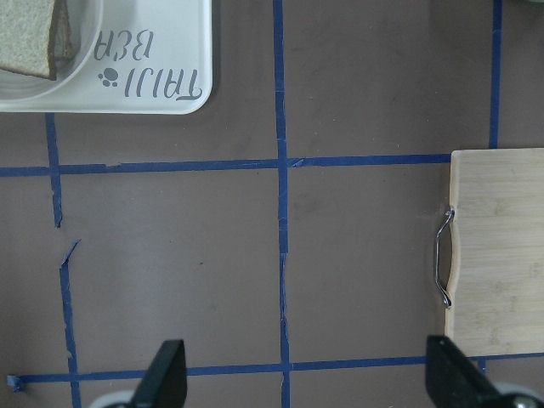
### How far forward along the tool axis does the bread at <29, 21> sit relative to the gripper's fingertips?
[a] 23.4 centimeters
[b] 11.3 centimeters
[c] 16.2 centimeters
[d] 7.9 centimeters
[a] 23.4 centimeters

### Camera view: the bread at <29, 21> left or right of the gripper?
[a] right
[b] left
[b] left

### In the gripper's frame, what's the up/down move from the current aim to the bread at <29, 21>?
[a] 21.2 centimeters down
[b] 21.2 centimeters up
[b] 21.2 centimeters up

